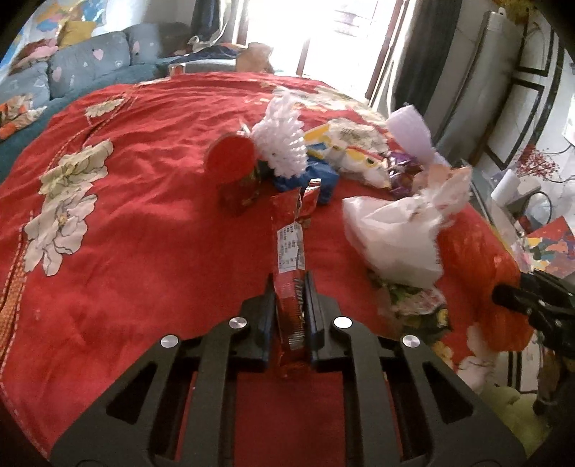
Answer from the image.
- the point at column 180, row 116/the point at column 200, row 160 closer to camera: the point at column 200, row 160
- the point at column 127, row 291 observed depth: 10.9 cm
- the point at column 438, row 111 depth estimate: 146.3 cm
- the point at column 182, row 93/the point at column 252, row 206 farther from lens: the point at column 182, row 93
- dist the point at column 127, row 291 to the point at column 252, row 206: 11.2 cm
- the point at column 447, row 252 depth from viewpoint: 18.3 cm
